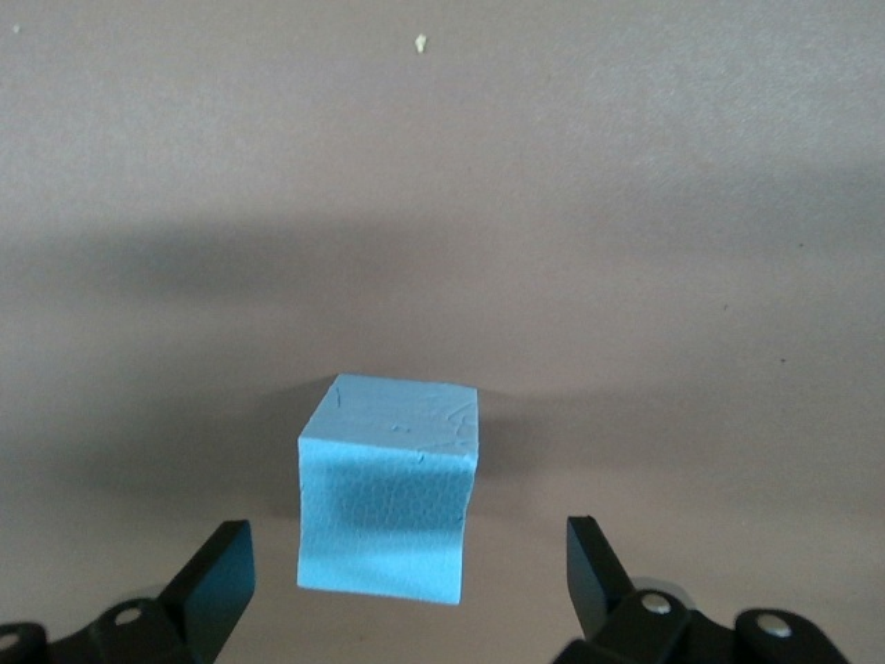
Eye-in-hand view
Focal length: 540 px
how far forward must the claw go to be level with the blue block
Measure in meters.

0.008

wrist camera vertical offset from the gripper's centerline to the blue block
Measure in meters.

up 0.023

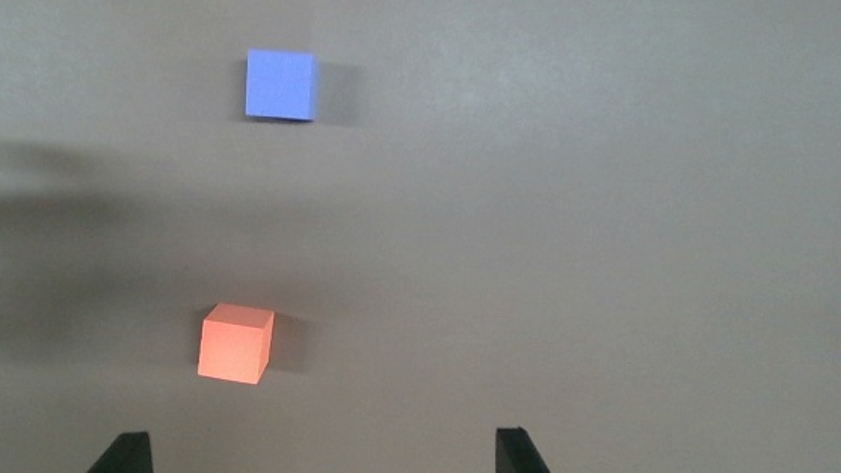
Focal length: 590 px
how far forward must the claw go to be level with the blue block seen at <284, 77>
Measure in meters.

0.400

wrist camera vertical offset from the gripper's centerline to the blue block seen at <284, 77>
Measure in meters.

up 0.154

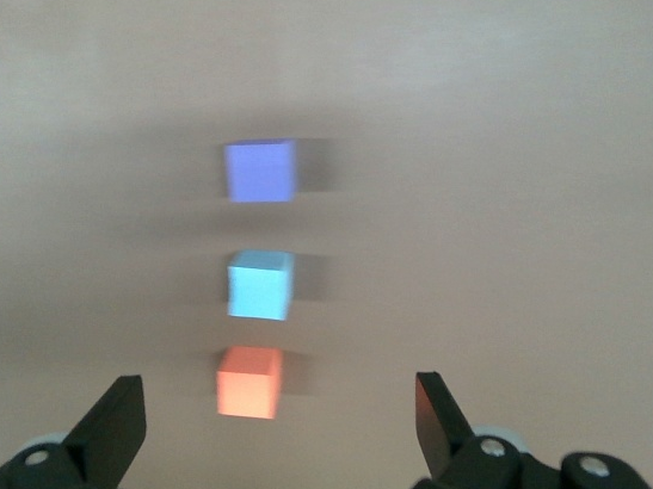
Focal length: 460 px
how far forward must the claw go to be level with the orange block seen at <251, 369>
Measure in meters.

0.376

